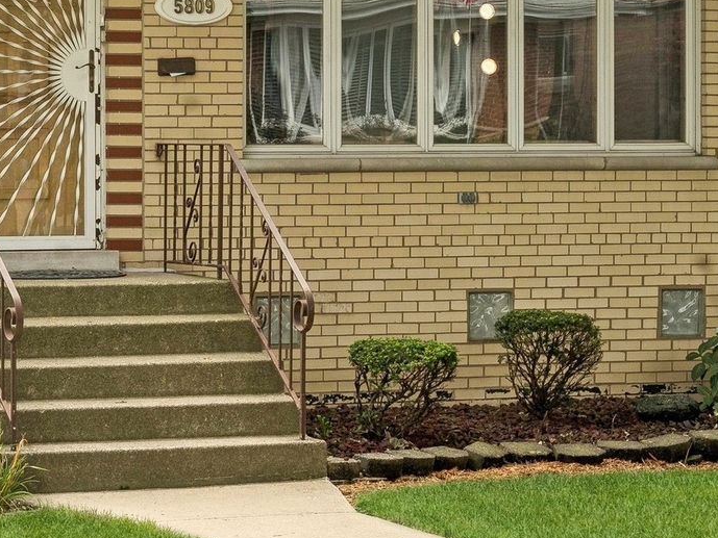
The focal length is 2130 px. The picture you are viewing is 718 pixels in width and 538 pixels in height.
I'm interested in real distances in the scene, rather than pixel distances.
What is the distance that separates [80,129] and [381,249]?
85.0 inches

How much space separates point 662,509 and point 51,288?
3.88 metres

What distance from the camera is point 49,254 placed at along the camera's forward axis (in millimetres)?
13710

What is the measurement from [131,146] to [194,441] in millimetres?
2801

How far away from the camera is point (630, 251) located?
14.8 m

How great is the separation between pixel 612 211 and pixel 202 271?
3.07 meters

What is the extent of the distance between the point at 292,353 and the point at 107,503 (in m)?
2.34

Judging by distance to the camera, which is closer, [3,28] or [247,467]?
[247,467]

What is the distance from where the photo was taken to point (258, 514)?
10.7 m

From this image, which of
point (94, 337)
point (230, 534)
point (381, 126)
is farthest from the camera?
point (381, 126)

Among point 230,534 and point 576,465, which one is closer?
point 230,534

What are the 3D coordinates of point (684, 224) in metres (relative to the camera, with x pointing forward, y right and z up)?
(14.90, 2.27, 0.31)

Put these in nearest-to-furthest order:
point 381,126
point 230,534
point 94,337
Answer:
point 230,534 → point 94,337 → point 381,126

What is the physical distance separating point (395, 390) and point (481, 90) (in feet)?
7.74

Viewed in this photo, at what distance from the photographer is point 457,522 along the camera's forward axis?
10.5m

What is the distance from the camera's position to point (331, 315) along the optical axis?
1418 cm

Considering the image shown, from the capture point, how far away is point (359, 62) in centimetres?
1434

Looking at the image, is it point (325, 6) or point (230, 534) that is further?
point (325, 6)

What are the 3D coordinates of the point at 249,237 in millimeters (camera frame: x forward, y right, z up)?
(13840, -713, 204)

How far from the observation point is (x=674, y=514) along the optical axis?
1073 cm

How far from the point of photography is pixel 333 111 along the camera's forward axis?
14.3 metres

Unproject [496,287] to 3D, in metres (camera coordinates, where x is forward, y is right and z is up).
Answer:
(14.54, 0.94, -0.13)

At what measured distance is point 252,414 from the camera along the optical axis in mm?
11879
